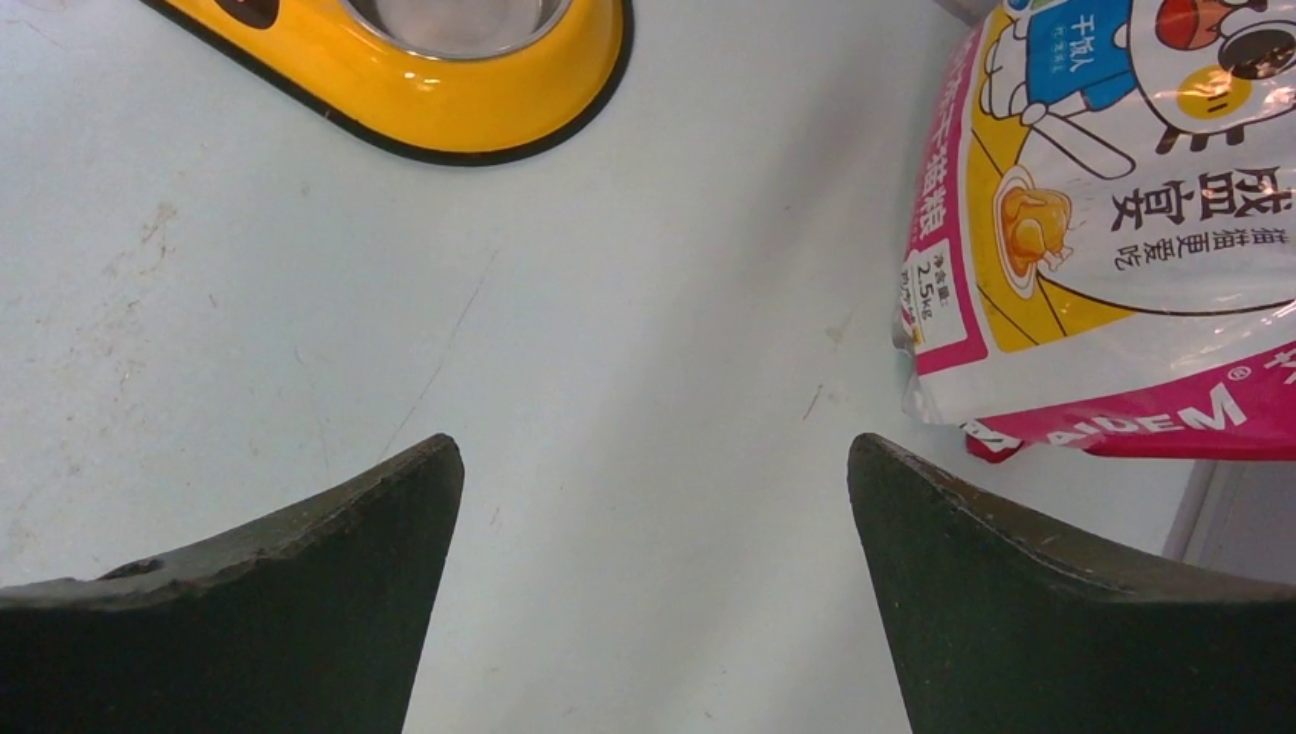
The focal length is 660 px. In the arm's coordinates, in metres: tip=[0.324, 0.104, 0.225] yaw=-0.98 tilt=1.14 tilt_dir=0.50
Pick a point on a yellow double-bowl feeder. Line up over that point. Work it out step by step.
Yellow double-bowl feeder: at (465, 83)
Going straight down, the gripper lands at: (585, 497)
Offset right in the picture ≈ -0.071 m
Offset up in the picture ≈ 0.214 m
Picture right, in the arm's axes = (cos(yaw), sin(yaw)) = (cos(-0.98), sin(-0.98)) = (0.557, -0.830)
Picture up, in the arm's axes = (-sin(yaw), cos(yaw)) = (0.830, 0.557)
Move = offset right * picture right + offset up * picture up = -0.071 * (0.557, -0.830) + 0.214 * (0.830, 0.557) = (0.138, 0.178) m
Target = tip + move = (0.324, 0.104) + (0.138, 0.178) = (0.462, 0.282) m
Distance to move = sqrt(0.138^2 + 0.178^2) = 0.225 m
Already lined up (within 0.02 m)? 0.225 >= 0.02, so no
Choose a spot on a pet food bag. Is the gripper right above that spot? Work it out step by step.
Pet food bag: at (1095, 314)
Going straight down, the gripper lands at: (585, 497)
Offset right in the picture ≈ 0.204 m
Offset up in the picture ≈ 0.067 m
Picture right, in the arm's axes = (cos(yaw), sin(yaw)) = (cos(-0.98), sin(-0.98)) = (0.557, -0.830)
Picture up, in the arm's axes = (-sin(yaw), cos(yaw)) = (0.830, 0.557)
Move = offset right * picture right + offset up * picture up = 0.204 * (0.557, -0.830) + 0.067 * (0.830, 0.557) = (0.169, -0.132) m
Target = tip + move = (0.324, 0.104) + (0.169, -0.132) = (0.493, -0.028) m
Distance to move = sqrt(0.169^2 + (-0.132)^2) = 0.214 m
Lined up (within 0.02 m)? 0.214 >= 0.02, so no
